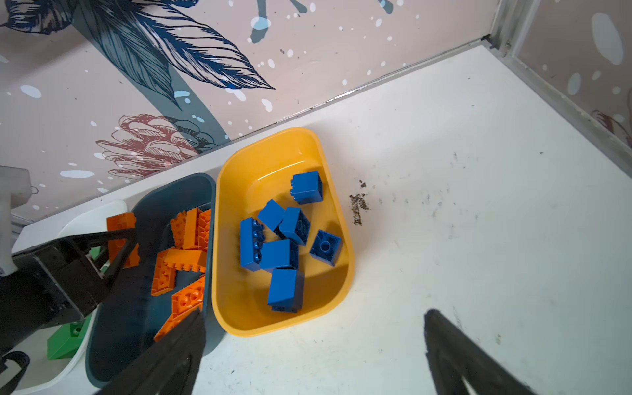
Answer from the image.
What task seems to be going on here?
Toy bricks are being sorted by colour into separate tubs.
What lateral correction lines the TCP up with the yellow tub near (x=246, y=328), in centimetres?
left 6.9 cm
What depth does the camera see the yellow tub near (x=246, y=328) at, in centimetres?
approximately 22.8 cm
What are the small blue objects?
Toy building bricks
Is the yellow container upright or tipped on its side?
Upright
